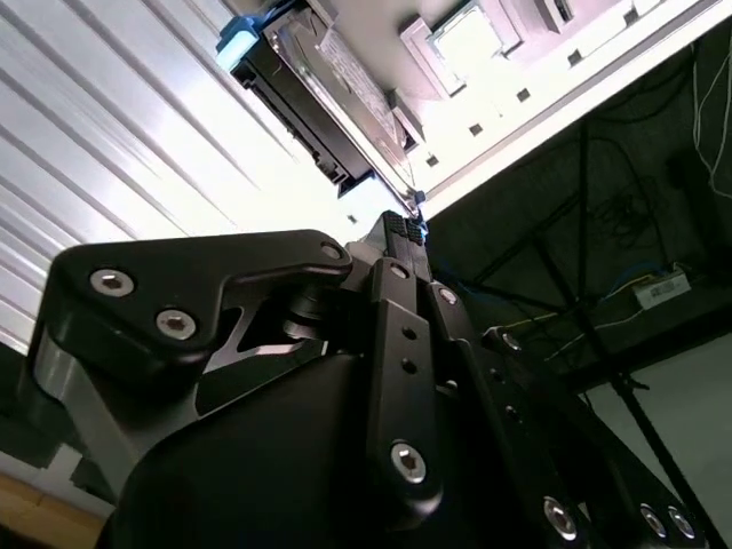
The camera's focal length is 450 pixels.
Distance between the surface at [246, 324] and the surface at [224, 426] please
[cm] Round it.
4
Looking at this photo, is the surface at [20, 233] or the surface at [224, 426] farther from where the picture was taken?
surface at [20, 233]
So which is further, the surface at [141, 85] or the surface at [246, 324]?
surface at [141, 85]
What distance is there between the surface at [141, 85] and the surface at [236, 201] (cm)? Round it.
11
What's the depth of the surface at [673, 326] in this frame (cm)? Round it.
153
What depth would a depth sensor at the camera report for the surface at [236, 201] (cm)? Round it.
37
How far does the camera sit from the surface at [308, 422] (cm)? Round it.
7
